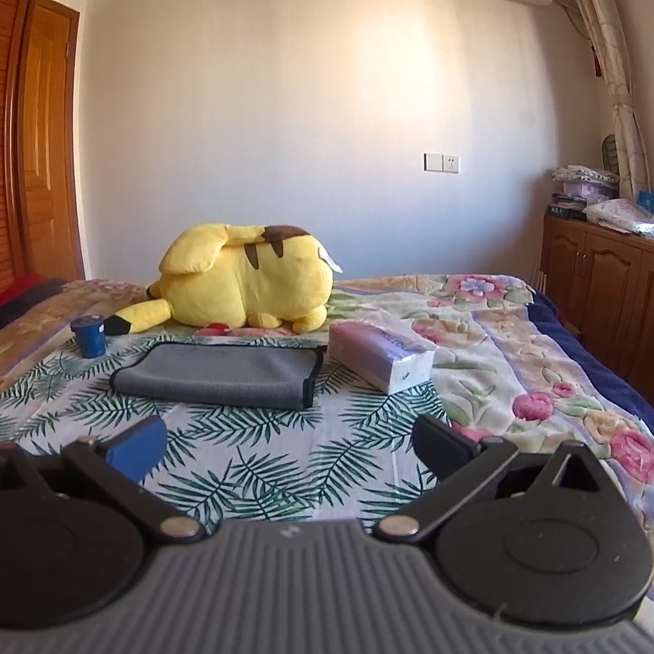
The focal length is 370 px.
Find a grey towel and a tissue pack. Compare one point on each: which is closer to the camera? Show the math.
Grey towel: pixel (238, 376), depth ≈ 52.7 cm
Tissue pack: pixel (391, 357), depth ≈ 47.9 cm
Compare the depths: 47.9 < 52.7
Closer to the camera: tissue pack
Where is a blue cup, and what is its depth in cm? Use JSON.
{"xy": [89, 332], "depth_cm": 59.0}
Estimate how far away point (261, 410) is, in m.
0.46
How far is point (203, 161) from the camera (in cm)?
164.0
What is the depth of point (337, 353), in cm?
58.7
